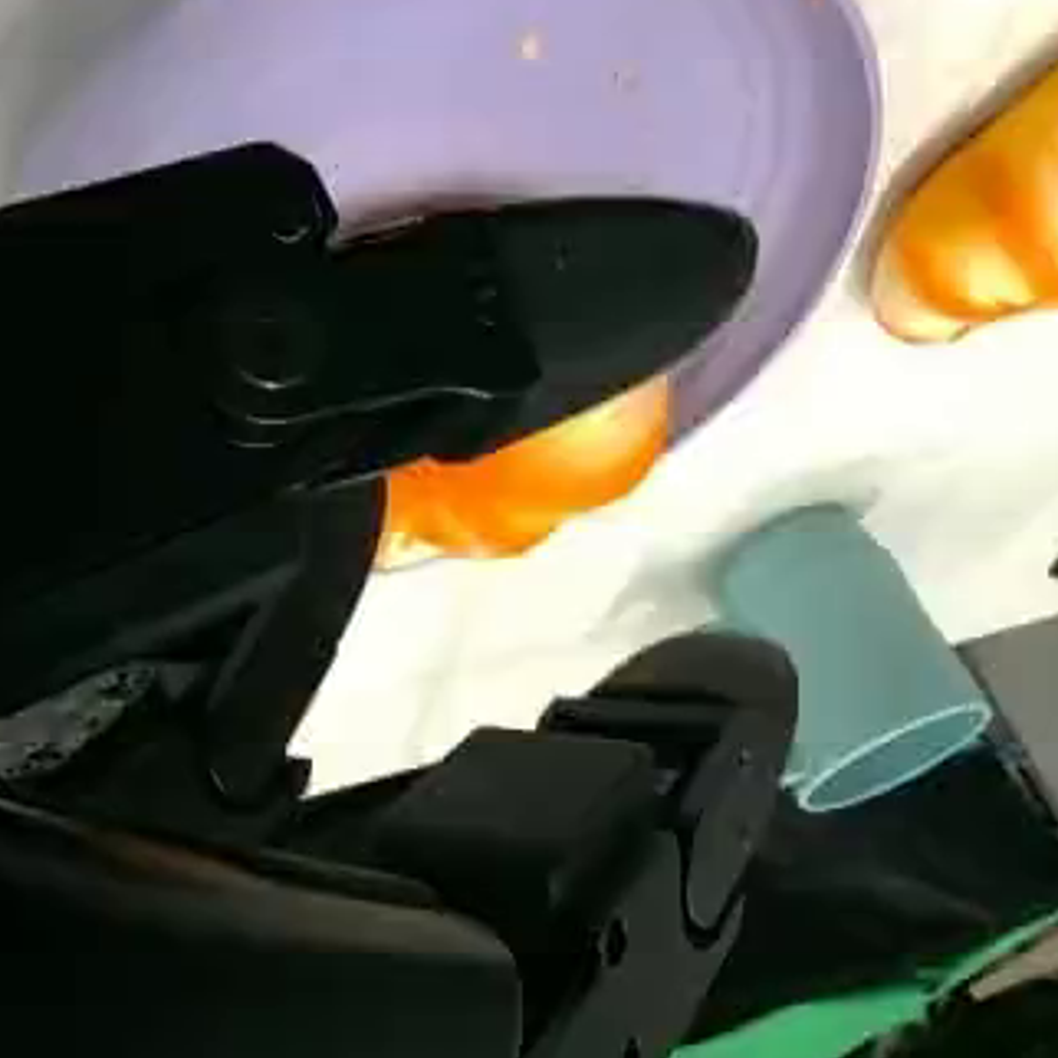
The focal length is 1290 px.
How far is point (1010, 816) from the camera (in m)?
1.099
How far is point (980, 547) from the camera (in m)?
0.586
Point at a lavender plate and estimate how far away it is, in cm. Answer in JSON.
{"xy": [458, 31], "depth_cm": 23.9}
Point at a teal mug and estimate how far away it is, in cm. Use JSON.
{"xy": [888, 701], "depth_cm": 44.8}
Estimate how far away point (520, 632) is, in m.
0.482
